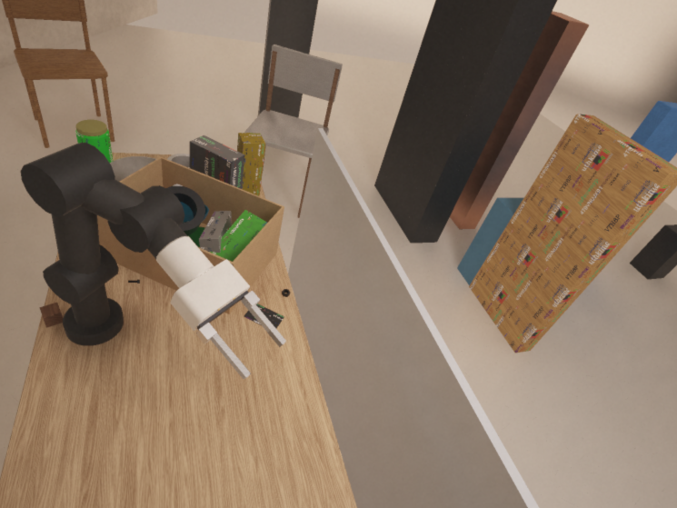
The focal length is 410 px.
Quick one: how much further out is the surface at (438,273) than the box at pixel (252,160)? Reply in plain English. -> Behind the box at pixel (252,160), at a greater camera distance, sits the surface at (438,273), by 1.24 m.
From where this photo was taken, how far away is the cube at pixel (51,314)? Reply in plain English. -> The cube at pixel (51,314) has a depth from the camera of 0.85 m.
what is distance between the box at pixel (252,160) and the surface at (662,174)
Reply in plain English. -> The direct distance between the box at pixel (252,160) and the surface at (662,174) works out to 1.43 m.
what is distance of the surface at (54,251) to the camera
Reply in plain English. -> In camera coordinates, the surface at (54,251) has a depth of 1.97 m.
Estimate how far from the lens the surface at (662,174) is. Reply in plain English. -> The distance from the camera to the surface at (662,174) is 1.48 m.
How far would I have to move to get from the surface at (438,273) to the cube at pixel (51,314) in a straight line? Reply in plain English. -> In the real scene, the surface at (438,273) and the cube at pixel (51,314) are separated by 2.04 m, point to point.
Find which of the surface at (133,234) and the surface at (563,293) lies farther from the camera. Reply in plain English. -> Ranking the surface at (133,234) and the surface at (563,293) by depth, the farther comes out as the surface at (563,293).
